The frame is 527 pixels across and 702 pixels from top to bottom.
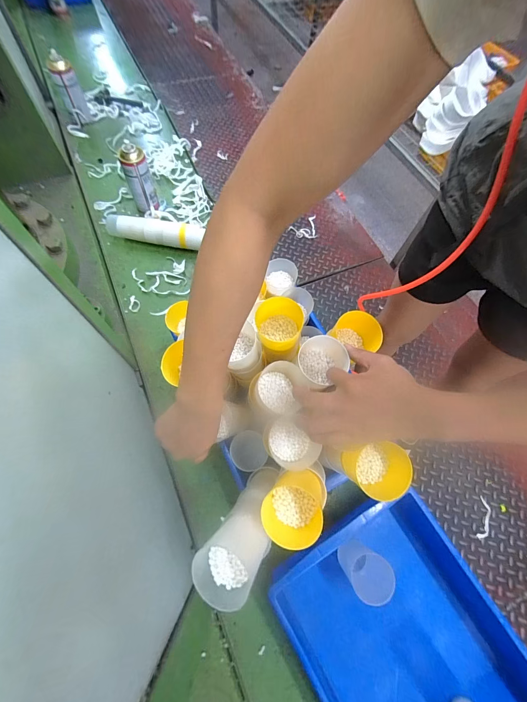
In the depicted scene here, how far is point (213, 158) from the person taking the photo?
1541 mm

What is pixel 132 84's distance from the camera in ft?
3.54

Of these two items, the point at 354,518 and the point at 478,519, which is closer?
the point at 354,518

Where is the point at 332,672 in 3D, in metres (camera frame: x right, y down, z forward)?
(0.104, 0.485, 0.440)

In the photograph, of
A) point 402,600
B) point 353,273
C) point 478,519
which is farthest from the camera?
point 353,273

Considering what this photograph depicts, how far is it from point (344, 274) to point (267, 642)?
3.946ft

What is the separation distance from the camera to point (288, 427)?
0.39 metres

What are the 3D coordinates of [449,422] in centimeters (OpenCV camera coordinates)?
(18.0, 6.9, 28.1)

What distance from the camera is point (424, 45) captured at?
0.15 meters

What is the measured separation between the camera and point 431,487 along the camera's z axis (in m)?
0.96

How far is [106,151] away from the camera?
36.99 inches

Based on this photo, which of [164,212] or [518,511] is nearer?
[164,212]

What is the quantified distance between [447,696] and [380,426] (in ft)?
1.60

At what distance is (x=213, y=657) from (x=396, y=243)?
2.18m

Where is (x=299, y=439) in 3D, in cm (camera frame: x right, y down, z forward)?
(4.6, 11.5, 38.0)

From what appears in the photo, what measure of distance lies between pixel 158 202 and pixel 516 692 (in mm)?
1268

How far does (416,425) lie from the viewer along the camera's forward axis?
29.3 cm

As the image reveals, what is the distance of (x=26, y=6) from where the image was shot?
1.35m

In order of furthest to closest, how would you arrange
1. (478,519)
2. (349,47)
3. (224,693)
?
(478,519) → (224,693) → (349,47)

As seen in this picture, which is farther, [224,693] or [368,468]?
[224,693]

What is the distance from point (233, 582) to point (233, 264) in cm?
32.3

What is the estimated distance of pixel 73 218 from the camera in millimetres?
790

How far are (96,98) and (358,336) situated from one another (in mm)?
1258
